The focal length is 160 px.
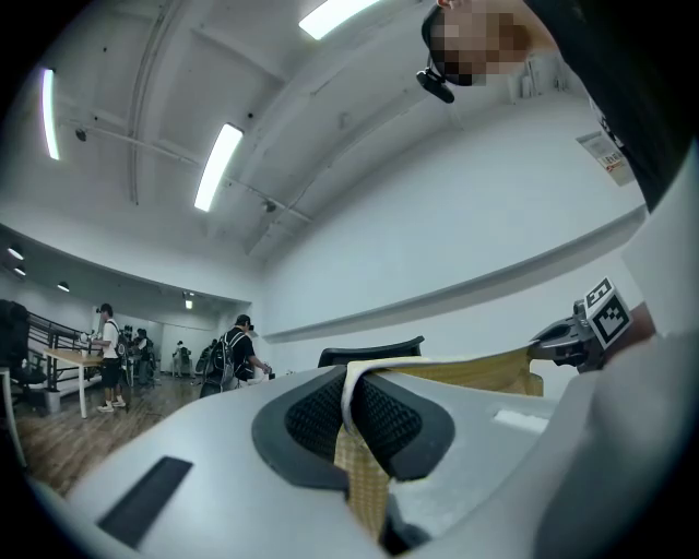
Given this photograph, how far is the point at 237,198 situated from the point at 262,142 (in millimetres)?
970

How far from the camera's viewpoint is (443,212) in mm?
1174

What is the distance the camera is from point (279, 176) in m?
1.935

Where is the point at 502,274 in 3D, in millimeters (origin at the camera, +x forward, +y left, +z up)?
(894, -1041, 41)

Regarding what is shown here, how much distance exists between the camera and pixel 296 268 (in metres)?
2.420

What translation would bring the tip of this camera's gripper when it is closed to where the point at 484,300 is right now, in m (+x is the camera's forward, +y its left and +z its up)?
(0.847, -0.916, -0.086)

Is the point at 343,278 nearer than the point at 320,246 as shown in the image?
Yes

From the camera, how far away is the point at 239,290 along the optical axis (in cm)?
284.4

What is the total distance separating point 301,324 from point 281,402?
2.155 metres

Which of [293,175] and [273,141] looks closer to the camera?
[273,141]

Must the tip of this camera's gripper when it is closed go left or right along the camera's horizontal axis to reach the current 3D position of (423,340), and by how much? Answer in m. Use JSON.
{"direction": "right", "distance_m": 0.190}

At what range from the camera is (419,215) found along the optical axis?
1309 mm

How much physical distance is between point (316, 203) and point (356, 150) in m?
0.945

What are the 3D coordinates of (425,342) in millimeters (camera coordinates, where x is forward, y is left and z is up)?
(1184, -585, -483)

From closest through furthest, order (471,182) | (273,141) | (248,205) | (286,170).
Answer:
(471,182), (273,141), (286,170), (248,205)

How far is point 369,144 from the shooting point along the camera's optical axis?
147.8cm

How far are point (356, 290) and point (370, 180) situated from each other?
4.344 ft

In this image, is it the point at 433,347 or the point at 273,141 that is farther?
the point at 273,141

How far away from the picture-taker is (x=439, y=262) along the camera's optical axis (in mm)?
1137

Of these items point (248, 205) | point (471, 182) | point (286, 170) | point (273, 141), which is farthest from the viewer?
point (248, 205)

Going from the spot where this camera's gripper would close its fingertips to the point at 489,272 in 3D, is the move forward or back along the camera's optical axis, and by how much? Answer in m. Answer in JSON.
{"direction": "forward", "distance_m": 0.780}

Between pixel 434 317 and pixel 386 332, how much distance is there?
17.68 inches

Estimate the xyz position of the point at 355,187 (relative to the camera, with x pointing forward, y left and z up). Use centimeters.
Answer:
(194.8, -6.5, 119.6)

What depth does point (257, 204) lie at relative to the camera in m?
2.285

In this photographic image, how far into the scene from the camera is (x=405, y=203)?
56.06 inches

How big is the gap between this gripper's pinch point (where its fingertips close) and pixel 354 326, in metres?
1.623

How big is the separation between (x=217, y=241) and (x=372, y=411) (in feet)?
12.556
